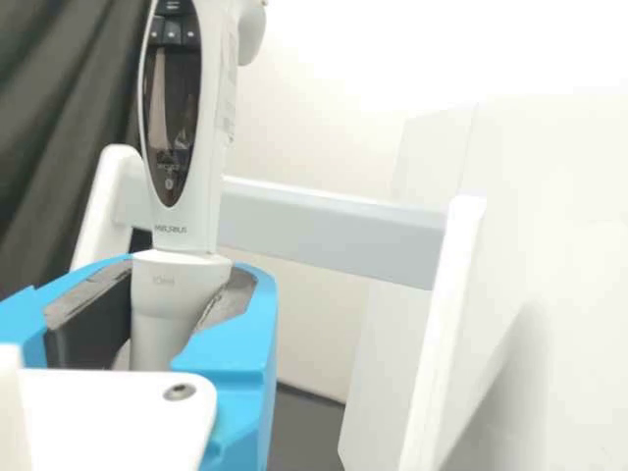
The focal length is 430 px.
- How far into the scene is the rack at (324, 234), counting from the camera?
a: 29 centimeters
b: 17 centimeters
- a
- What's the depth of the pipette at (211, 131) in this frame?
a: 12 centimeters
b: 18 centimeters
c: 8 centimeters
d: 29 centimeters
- a
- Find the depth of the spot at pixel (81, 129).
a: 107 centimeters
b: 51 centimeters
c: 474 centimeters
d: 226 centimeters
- a
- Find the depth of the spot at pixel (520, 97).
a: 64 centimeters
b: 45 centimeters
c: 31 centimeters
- c
